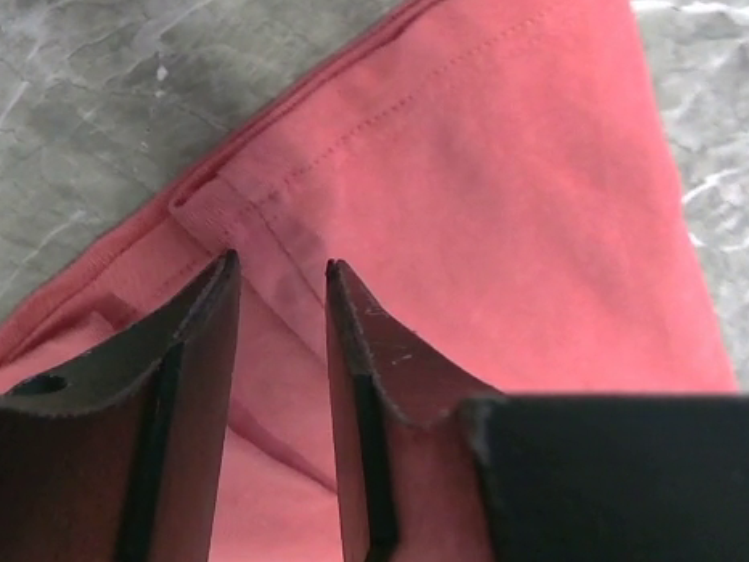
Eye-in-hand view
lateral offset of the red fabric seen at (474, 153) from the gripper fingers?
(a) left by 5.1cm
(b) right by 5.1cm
(b) right by 5.1cm
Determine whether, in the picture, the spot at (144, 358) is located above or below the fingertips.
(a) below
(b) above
(a) below
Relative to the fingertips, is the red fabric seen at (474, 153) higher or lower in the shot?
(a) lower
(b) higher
(b) higher
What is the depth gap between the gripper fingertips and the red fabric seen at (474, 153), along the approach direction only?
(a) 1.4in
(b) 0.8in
(a) 1.4in
